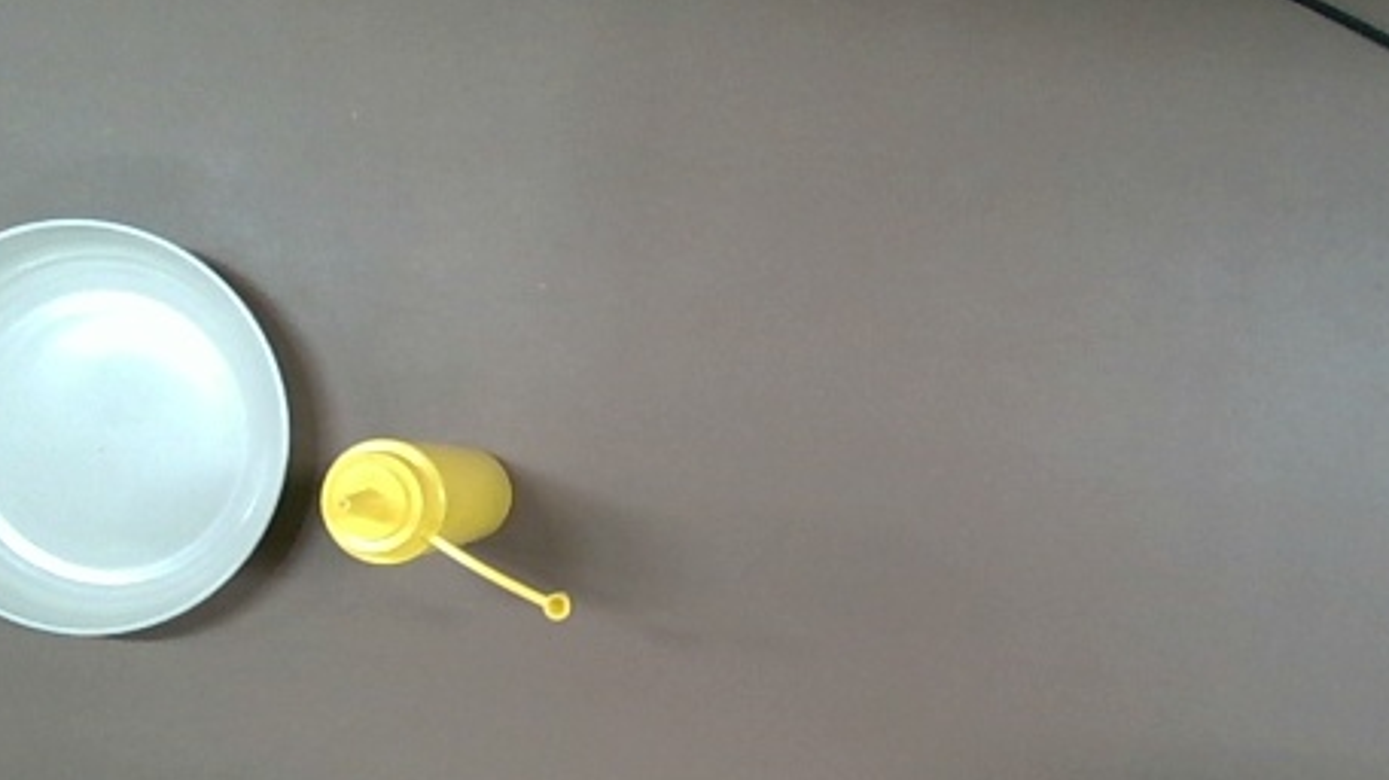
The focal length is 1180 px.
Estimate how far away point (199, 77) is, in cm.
57.7
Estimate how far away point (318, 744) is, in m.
0.595
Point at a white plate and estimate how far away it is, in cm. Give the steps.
Pixel: (80, 397)
Endpoints: (82, 220), (82, 632)
Size in pixels = 632 - 220 = 412 px
Actual size ≈ 19.8 cm
Distance from the camera = focal length * actual size / size in pixels = 1180 * 19.8 / 412 = 56.7 cm
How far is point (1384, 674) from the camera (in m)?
0.595
